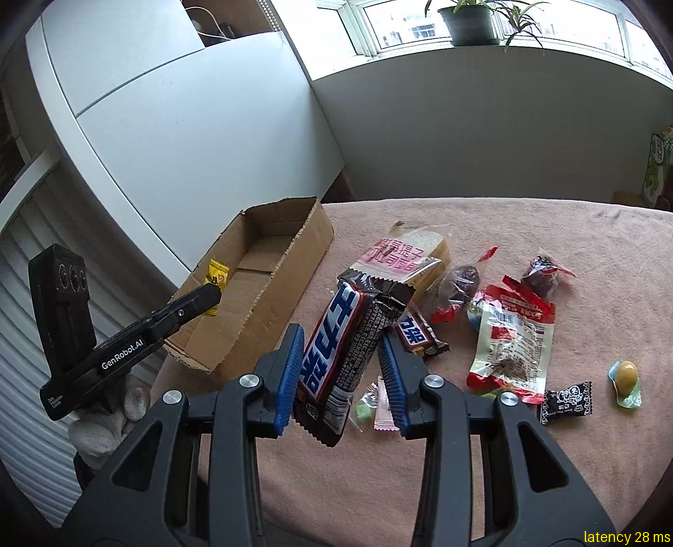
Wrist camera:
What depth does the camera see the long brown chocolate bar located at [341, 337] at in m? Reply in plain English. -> Looks like 0.109 m.
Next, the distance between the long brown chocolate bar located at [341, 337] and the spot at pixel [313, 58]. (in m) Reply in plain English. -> Estimated: 0.881 m.
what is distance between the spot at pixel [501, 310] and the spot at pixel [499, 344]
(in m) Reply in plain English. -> Just about 0.036 m.
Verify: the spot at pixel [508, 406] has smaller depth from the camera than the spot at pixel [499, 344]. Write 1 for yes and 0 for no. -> 1
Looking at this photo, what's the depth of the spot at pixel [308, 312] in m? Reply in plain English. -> 0.295 m, roughly.
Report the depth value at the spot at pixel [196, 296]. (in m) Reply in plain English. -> Estimated at 0.169 m.
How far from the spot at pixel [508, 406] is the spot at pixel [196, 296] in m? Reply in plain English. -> Around 0.193 m, point to point.
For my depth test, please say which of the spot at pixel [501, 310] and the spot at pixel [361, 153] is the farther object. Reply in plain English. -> That's the spot at pixel [361, 153].
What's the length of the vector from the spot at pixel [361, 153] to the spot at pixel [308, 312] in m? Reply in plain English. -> It comes to 0.668 m.
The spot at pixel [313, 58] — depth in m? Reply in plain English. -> Maybe 0.639 m.
